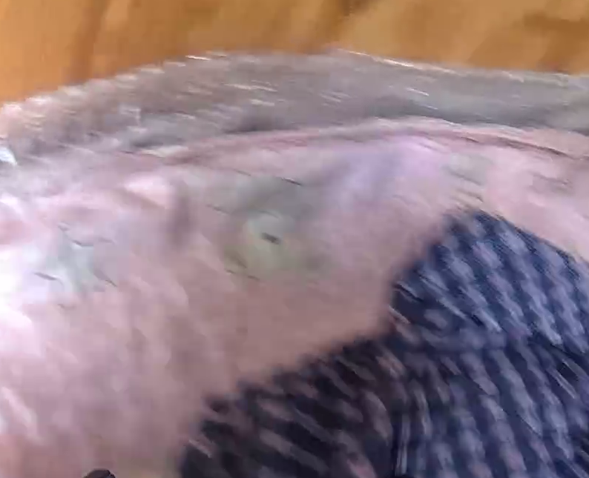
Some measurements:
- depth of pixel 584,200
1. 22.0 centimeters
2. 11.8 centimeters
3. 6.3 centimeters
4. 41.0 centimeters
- 4. 41.0 centimeters
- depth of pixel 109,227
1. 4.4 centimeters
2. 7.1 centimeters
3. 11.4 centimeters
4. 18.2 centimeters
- 4. 18.2 centimeters
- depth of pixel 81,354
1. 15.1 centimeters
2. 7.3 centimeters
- 1. 15.1 centimeters
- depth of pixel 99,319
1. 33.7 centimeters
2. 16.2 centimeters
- 2. 16.2 centimeters
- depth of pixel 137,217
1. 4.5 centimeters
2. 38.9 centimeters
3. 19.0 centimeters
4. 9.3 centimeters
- 3. 19.0 centimeters
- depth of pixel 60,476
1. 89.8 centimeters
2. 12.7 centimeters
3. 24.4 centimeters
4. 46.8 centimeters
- 2. 12.7 centimeters
